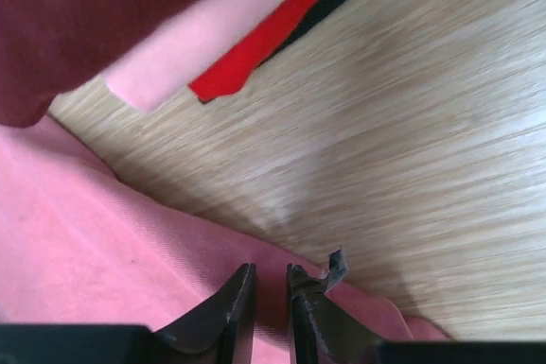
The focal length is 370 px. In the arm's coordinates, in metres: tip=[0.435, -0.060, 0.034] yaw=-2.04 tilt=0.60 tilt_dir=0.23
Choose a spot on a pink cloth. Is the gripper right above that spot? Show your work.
Pink cloth: pixel (192, 40)
Going straight down, the gripper lands at: (283, 255)
Error right in the image ≈ -0.004 m
Error up in the image ≈ 0.082 m
Image right, in the arm's axes = (cos(yaw), sin(yaw)) = (cos(-2.04), sin(-2.04)) = (-0.452, -0.892)
Image up, in the arm's axes = (-sin(yaw), cos(yaw)) = (0.892, -0.452)
Move = error right × image right + error up × image up = -0.004 × (-0.452, -0.892) + 0.082 × (0.892, -0.452) = (0.075, -0.033) m
New position = tip + move = (0.435, -0.060) + (0.075, -0.033) = (0.510, -0.093) m
Length of the move = √(0.075² + (-0.033)²) = 0.082 m
Lined up (within 0.02 m)? 0.082 ≥ 0.02, so no
